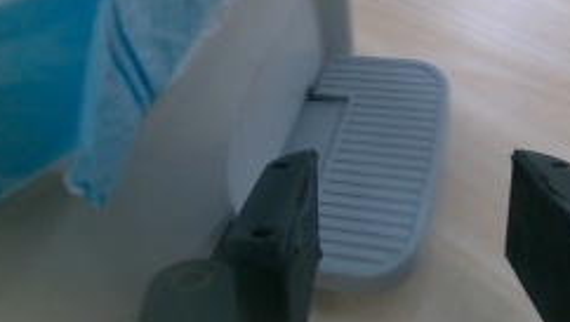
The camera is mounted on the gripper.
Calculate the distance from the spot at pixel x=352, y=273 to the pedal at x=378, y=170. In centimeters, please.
2.8 centimeters
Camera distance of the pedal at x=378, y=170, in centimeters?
12.5 centimeters
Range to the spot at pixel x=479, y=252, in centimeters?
13.7 centimeters
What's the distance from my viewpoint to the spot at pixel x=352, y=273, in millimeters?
111 millimeters
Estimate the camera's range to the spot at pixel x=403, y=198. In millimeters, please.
119 millimeters
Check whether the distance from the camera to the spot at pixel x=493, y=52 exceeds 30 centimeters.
Nope
